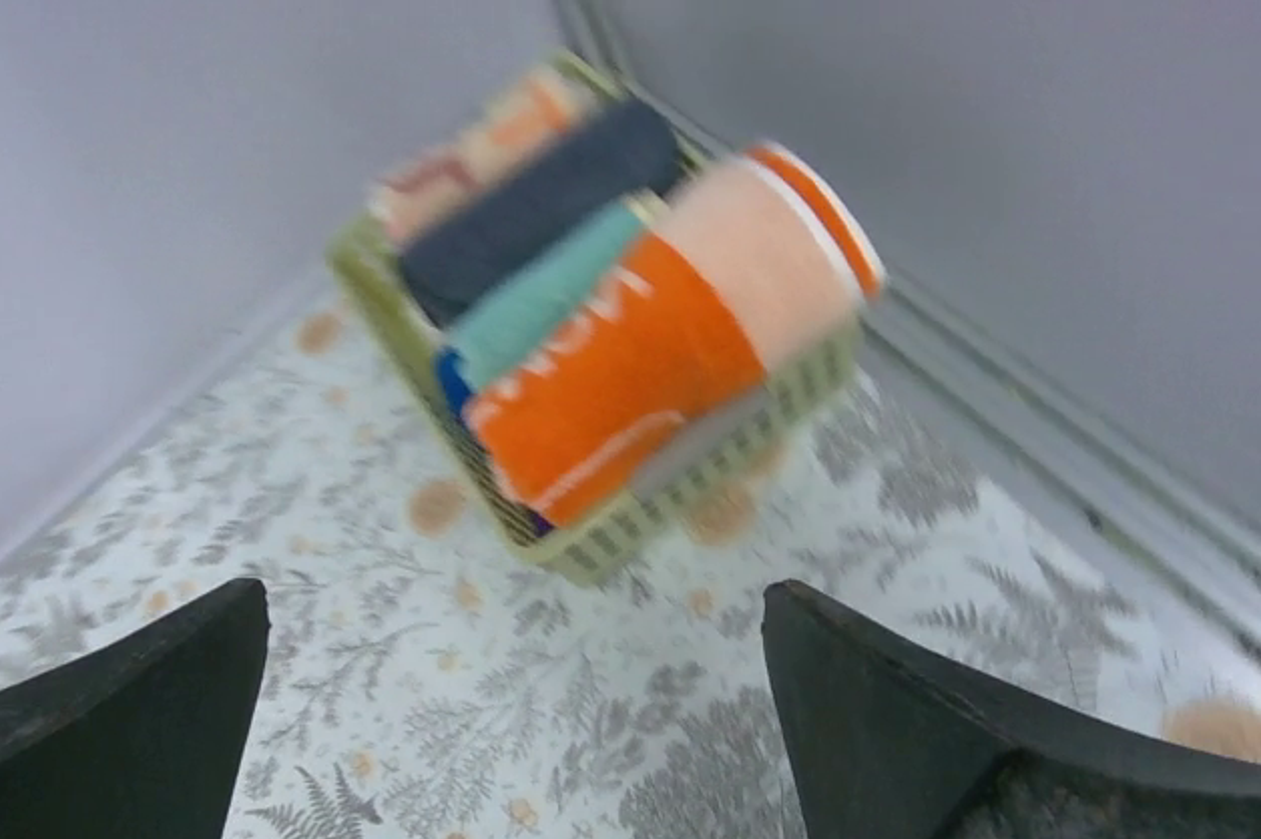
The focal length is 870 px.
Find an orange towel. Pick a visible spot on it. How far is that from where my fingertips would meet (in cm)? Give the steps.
Where the fingertips would meet: at (512, 593), depth ≈ 14.9 cm
Orange towel: at (543, 105), depth ≈ 49.6 cm
Forward = object depth − fingertip depth = 49.6 − 14.9 = 34.7 cm
Right of the fingertips ≈ 1.5 cm
Down from the fingertips ≈ -23.9 cm
Straight-line distance = √(forward² + right² + down²) = √(34.7² + 1.5² + (-23.9)²) = 42.2 cm
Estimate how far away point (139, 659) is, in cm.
10.3
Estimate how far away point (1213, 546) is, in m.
0.381
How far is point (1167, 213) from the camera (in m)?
0.313
